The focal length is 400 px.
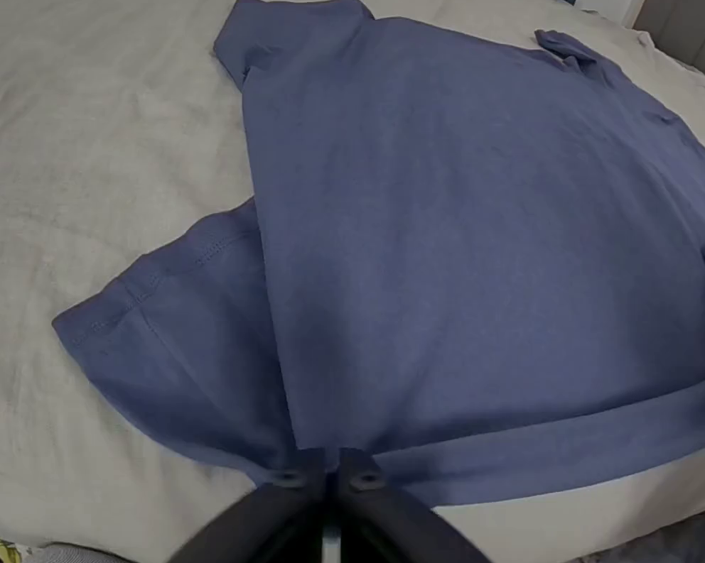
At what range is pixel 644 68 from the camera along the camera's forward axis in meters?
0.595

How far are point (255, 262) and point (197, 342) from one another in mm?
49

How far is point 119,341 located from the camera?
150 mm

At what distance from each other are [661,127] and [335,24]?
1.414 ft

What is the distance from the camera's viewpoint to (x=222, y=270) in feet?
0.594

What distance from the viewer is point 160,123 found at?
238 mm

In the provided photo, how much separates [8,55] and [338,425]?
1.584 ft

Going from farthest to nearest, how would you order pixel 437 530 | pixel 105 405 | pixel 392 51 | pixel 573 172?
pixel 392 51, pixel 573 172, pixel 105 405, pixel 437 530

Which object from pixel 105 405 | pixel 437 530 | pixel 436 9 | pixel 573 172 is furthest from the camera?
pixel 436 9

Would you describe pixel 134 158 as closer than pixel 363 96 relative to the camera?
Yes

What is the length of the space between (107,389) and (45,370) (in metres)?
0.034

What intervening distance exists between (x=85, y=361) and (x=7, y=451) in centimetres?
5.7

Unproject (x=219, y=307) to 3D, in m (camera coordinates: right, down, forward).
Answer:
(-0.058, 0.012, 0.170)

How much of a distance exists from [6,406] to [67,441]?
3.6cm

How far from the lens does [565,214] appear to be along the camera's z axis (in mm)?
252

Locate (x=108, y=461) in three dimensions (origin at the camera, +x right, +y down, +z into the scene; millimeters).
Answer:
(-96, 72, 130)

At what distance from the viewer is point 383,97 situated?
0.901ft

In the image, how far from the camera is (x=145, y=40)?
304 millimetres

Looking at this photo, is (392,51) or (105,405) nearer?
(105,405)

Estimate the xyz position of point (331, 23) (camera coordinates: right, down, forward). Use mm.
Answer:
(-17, -246, 333)

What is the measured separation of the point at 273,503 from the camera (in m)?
0.079

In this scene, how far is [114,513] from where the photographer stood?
12.2 cm
